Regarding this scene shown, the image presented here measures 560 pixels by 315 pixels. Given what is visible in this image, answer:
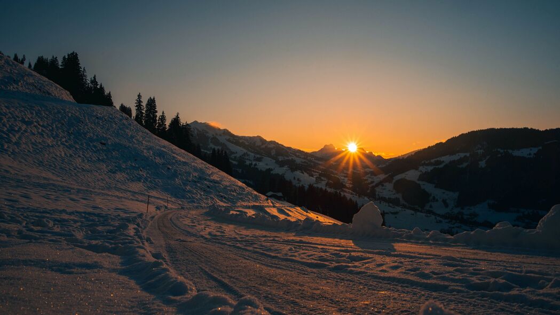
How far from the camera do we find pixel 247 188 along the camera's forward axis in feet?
192

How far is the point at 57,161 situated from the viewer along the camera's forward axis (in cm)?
3559

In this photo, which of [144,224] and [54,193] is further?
[54,193]

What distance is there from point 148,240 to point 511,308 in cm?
1165

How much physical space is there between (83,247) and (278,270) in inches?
264

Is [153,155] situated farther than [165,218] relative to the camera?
Yes

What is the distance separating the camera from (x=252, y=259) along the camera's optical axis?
333 inches

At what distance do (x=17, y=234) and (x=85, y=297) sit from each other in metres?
7.31

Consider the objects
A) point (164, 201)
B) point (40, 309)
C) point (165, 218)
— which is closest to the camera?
point (40, 309)

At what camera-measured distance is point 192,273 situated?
6898 mm

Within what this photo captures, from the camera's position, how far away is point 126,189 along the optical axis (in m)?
36.5

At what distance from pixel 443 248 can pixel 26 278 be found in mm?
11781

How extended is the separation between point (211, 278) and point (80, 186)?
31652 mm

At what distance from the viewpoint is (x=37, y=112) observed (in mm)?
44875

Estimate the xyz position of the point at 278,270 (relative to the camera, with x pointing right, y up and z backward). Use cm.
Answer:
(-3, -285, -714)

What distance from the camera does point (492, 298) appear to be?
493 cm

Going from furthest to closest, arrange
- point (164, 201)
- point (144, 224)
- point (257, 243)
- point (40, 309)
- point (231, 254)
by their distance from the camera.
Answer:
point (164, 201) > point (144, 224) > point (257, 243) > point (231, 254) > point (40, 309)

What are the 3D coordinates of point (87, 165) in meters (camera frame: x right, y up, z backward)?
(-26.25, -1.13, -38.50)

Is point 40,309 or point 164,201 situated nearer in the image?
point 40,309

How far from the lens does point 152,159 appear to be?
166 ft

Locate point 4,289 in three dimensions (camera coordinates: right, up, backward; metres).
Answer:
(-4.69, -2.24, -4.80)

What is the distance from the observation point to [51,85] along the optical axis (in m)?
62.3

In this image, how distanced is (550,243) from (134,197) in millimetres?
35921
